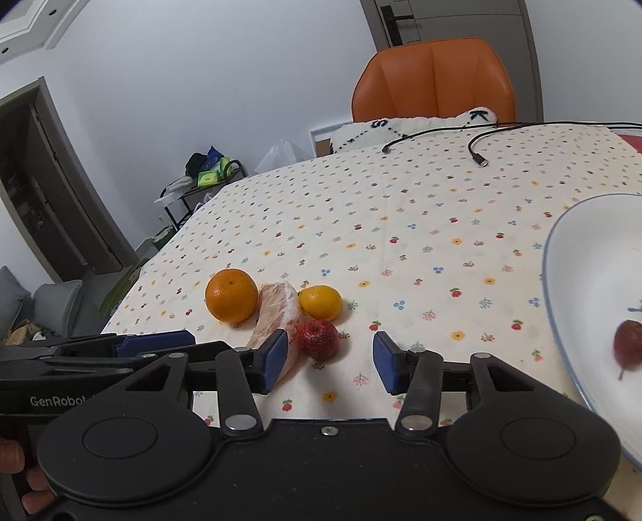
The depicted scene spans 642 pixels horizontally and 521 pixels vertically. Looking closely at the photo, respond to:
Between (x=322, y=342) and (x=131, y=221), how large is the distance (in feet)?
9.348

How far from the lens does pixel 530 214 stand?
213 millimetres

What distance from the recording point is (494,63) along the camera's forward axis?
533 mm

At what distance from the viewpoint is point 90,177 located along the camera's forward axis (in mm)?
1897

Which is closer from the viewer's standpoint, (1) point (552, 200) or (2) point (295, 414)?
(2) point (295, 414)

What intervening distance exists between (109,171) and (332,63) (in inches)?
81.56

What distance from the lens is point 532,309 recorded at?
150mm

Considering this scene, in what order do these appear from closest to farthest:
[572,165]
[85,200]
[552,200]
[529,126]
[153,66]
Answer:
[552,200] < [572,165] < [529,126] < [153,66] < [85,200]

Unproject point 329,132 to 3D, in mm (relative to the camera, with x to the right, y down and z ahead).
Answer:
(-8, -743, 1572)

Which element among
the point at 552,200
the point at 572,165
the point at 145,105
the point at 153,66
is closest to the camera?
the point at 552,200

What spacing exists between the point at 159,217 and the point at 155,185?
0.292m

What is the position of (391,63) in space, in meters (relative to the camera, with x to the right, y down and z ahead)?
(0.178, -0.589, 0.721)

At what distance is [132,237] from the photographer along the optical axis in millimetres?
2348

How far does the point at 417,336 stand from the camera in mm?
168

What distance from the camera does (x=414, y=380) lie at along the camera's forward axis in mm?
77

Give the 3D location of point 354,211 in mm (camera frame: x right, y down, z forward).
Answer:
(25, -54, 301)

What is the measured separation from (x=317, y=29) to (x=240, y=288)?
5.263ft

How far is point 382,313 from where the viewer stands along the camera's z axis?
19.0 cm

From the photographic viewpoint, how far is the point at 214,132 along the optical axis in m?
1.694

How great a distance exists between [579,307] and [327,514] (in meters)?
0.169

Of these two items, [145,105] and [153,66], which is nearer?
[153,66]

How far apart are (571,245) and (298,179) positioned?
1.188 feet

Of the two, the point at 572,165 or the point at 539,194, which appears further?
the point at 572,165
